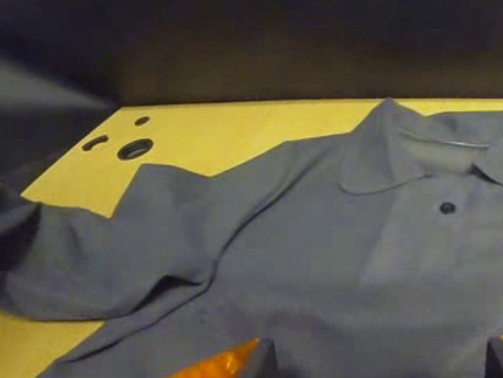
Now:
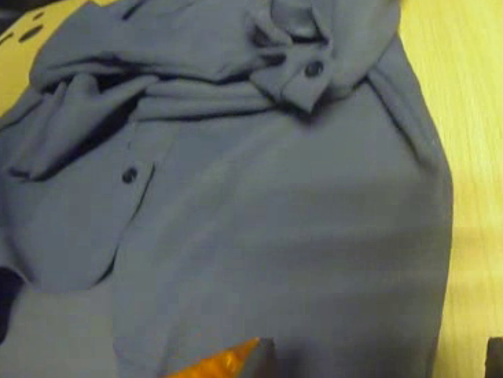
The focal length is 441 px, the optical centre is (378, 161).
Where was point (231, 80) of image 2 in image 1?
out of view
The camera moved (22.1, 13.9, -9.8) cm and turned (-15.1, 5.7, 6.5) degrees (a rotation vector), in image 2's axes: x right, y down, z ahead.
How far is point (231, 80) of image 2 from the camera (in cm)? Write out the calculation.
Match in image 1: out of view, so can't triangulate
Depth by eye ≈ 29.9 cm
